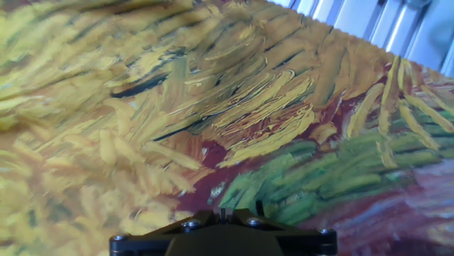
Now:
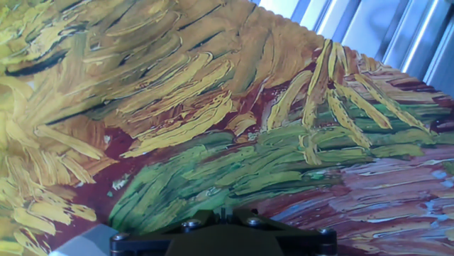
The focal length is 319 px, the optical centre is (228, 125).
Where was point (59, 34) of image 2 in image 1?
[159, 59]
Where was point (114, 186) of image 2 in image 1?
[213, 193]
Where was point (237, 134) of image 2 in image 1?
[320, 142]
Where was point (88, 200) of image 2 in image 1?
[190, 207]
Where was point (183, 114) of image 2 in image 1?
[270, 126]
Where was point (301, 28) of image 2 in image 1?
[372, 46]
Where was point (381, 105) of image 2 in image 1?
[446, 112]
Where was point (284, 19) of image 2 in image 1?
[357, 39]
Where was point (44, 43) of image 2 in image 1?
[144, 67]
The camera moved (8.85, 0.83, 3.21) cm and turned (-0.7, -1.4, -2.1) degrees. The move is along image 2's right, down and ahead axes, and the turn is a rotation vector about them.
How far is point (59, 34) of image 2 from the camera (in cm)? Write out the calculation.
Same point in image 1: (159, 59)
Lens distortion: small
Corrected for the turn = (159, 59) rotated by (0.7, 1.4, 2.1) degrees = (169, 53)
Parallax in x = 169 - 59 = 110 px
Pixels from centre = 169 - 228 = -59 px
Depth = (focal length * move right - pixels from centre * move ahead) / parallax = (319 * 8.85 - (-59) * 3.21) / 110 = (2823.15 - (-189.39)) / 110 = 3012.54 / 110 = 27.4 cm
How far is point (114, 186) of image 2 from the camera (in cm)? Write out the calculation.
Same point in image 1: (213, 193)
Lens distortion: small
Corrected for the turn = (213, 193) rotated by (0.7, 1.4, 2.1) degrees = (218, 188)
Parallax in x = 218 - 114 = 104 px
Pixels from centre = 218 - 228 = -10 px
Depth = (focal length * move right - pixels from centre * move ahead) / parallax = (319 * 8.85 - (-10) * 3.21) / 104 = (2823.15 - (-32.1)) / 104 = 2855.25 / 104 = 27.5 cm
